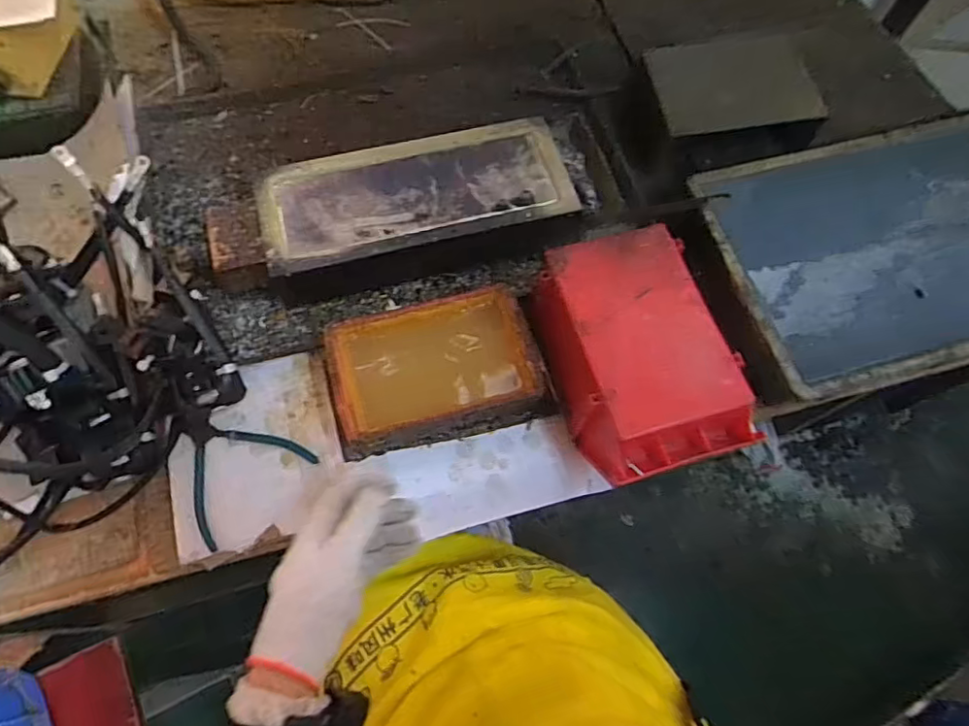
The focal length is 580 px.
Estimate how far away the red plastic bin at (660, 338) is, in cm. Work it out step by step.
Endpoints: (602, 237), (679, 467)
Real span ≈ 24.5 cm
Apparent span = sqrt((679 - 602)^2 + (467 - 237)^2) = 243 px
Distance = focal length * real span / apparent span = 580 * 24.5 / 243 = 58.5 cm
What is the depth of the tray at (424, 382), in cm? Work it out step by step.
Endpoints: (330, 398), (538, 348)
Real span ≈ 22.5 cm
Apparent span = sqrt((538 - 330)^2 + (398 - 348)^2) = 214 px
Distance = focal length * real span / apparent span = 580 * 22.5 / 214 = 61.0 cm
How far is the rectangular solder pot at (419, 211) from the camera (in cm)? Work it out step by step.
Endpoints: (262, 242), (569, 174)
Real span ≈ 36.9 cm
Apparent span = sqrt((569 - 262)^2 + (242 - 174)^2) = 314 px
Distance = focal length * real span / apparent span = 580 * 36.9 / 314 = 68.2 cm
